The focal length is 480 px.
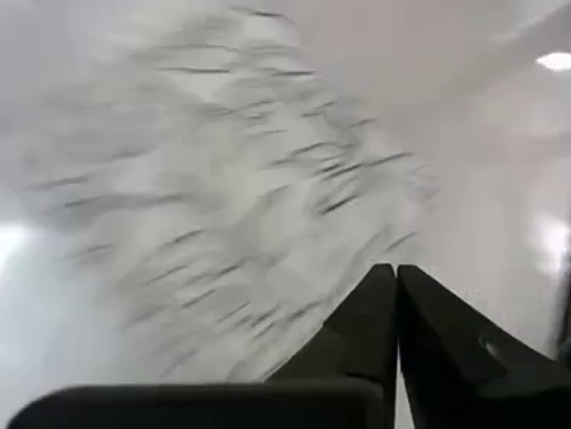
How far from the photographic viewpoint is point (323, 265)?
34.2 cm

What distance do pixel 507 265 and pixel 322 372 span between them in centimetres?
39.1

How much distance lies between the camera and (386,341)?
69mm

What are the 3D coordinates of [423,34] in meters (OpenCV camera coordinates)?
(0.127, -0.166, 0.421)

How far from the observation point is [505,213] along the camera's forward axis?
0.411m

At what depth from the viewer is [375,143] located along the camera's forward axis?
0.378 meters

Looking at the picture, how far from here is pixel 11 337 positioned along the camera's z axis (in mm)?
269

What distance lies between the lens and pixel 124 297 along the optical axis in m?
0.291

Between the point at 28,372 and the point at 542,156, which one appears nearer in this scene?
the point at 28,372

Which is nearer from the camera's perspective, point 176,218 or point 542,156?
point 176,218

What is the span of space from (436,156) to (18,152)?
11.81 inches

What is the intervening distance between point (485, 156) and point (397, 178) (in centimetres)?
10.2

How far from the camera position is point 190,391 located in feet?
0.122

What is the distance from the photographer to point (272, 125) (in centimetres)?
35.0

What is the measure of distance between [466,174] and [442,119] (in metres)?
0.053

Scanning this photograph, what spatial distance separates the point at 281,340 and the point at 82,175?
15.8 centimetres

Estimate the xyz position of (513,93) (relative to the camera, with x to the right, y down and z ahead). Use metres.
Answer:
(0.227, -0.121, 0.446)

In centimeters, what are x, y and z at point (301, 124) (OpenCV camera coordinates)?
(1.3, -6.8, 36.0)

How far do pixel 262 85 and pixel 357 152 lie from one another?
8.8cm

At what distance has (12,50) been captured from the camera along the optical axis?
0.302 m
